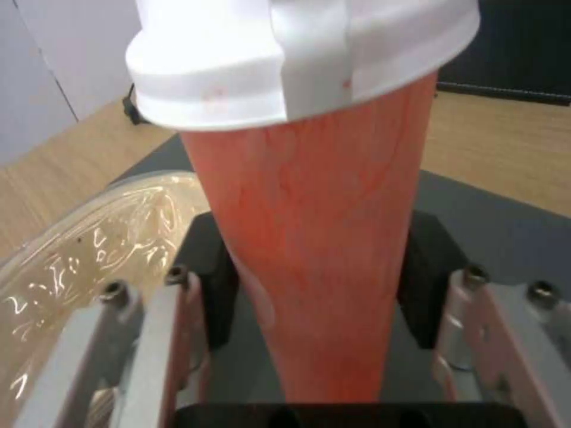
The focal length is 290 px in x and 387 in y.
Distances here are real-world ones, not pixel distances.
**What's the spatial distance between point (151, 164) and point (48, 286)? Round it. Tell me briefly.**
About 8 inches.

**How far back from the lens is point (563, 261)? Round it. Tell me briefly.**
Looks like 8 inches.

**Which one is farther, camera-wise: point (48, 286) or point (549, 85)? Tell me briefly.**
Point (549, 85) is further.

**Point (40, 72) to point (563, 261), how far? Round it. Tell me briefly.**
That's roughly 39 inches.

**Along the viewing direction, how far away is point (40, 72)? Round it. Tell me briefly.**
Around 28 inches.

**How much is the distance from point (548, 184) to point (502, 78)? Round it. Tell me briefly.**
Roughly 5 inches in a straight line.

